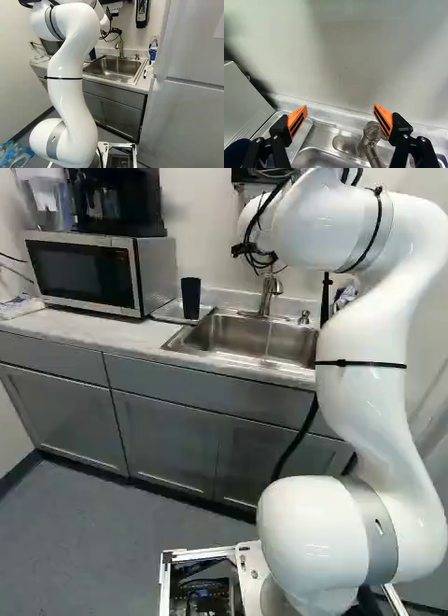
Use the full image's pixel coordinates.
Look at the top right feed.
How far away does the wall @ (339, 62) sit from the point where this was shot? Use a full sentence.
The wall @ (339, 62) lies at roughly 24.5 centimetres from the camera.

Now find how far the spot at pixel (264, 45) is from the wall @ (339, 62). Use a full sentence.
The spot at pixel (264, 45) lies at a distance from the wall @ (339, 62) of about 27.1 centimetres.

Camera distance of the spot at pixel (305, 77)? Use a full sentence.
In camera coordinates, the spot at pixel (305, 77) has a depth of 32.3 centimetres.

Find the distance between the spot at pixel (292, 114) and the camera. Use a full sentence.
The spot at pixel (292, 114) sits 14.0 centimetres from the camera.

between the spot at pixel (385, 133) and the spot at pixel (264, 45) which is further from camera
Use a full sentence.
Given the spot at pixel (385, 133) and the spot at pixel (264, 45), the farther one from the lens is the spot at pixel (264, 45).

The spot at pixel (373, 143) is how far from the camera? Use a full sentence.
The spot at pixel (373, 143) lies at roughly 22.9 centimetres from the camera.

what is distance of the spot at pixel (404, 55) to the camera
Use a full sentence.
The camera is separated from the spot at pixel (404, 55) by 18.9 centimetres.

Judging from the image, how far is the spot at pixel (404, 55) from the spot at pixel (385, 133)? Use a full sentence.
A straight line from the spot at pixel (404, 55) to the spot at pixel (385, 133) would be 17.4 centimetres long.

